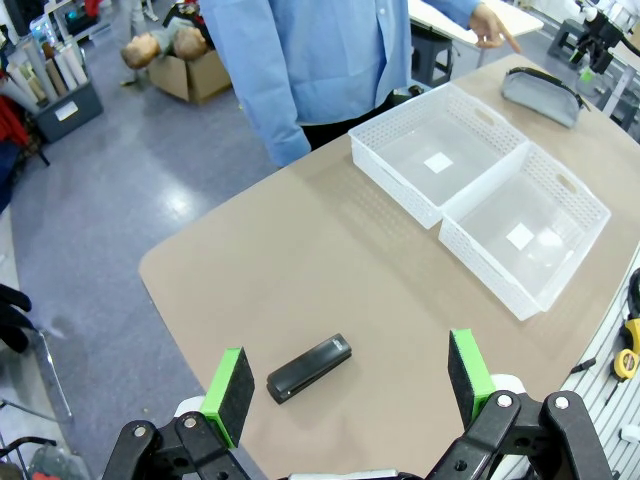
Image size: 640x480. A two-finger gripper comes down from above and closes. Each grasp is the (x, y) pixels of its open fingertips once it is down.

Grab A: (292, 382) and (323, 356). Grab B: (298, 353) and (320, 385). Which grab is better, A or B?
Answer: B

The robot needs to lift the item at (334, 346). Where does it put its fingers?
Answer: [[297, 353], [320, 385]]

